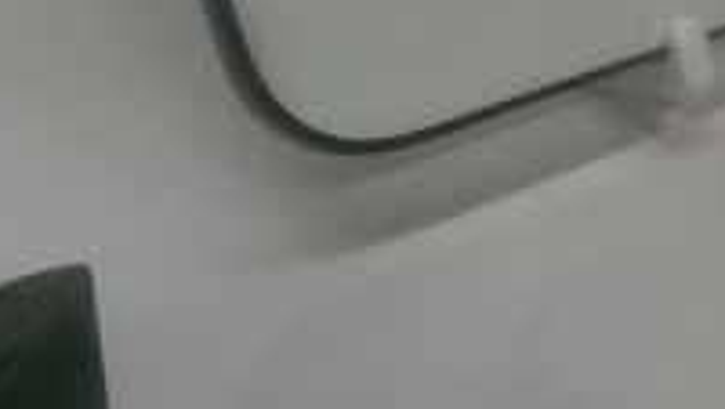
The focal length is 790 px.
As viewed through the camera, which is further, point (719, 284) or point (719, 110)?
point (719, 110)

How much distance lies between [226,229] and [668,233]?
0.122 m

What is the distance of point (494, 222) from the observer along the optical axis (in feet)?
0.711

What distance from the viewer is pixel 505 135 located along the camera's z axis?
24.3 cm

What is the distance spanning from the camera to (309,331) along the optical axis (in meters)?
0.189

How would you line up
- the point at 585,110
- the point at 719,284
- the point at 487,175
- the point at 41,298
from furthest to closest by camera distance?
the point at 585,110 > the point at 487,175 > the point at 719,284 > the point at 41,298

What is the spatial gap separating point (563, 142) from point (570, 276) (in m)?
0.053

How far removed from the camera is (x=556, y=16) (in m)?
0.216

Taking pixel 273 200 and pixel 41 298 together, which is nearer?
pixel 41 298

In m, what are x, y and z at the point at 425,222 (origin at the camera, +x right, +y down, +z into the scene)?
(0.017, 0.005, 0.215)

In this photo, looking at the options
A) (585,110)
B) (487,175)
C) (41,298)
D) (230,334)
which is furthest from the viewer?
(585,110)

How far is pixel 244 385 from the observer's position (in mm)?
177

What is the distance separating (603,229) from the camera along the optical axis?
21.8cm

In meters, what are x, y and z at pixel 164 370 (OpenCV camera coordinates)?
(-0.045, 0.038, 0.178)

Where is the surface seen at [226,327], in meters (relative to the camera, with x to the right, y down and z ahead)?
(-0.032, 0.030, 0.188)

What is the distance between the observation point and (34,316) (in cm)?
7.4

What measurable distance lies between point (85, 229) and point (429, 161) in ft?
0.320

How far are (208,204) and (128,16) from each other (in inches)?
3.67

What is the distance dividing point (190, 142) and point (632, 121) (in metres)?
0.137

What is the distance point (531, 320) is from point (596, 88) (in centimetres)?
9.7

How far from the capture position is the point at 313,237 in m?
0.209

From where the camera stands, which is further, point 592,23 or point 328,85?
point 592,23

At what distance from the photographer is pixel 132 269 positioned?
19.8cm
